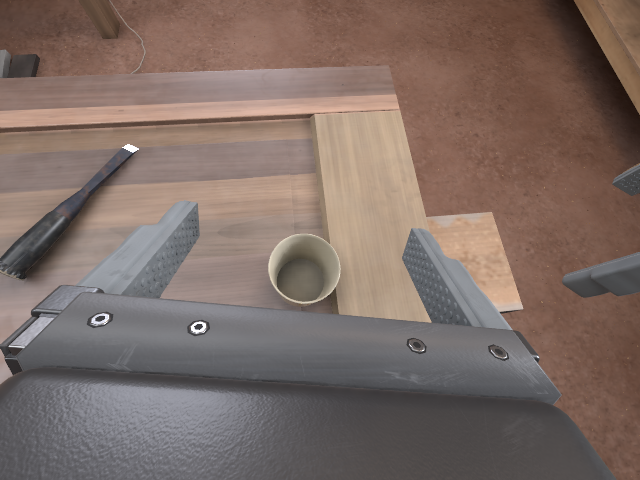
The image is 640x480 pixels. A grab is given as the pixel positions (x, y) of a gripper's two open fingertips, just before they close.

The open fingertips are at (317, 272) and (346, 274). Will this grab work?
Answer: Yes

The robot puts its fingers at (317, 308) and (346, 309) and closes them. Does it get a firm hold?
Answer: No

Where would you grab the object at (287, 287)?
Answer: [[317, 274], [345, 274]]

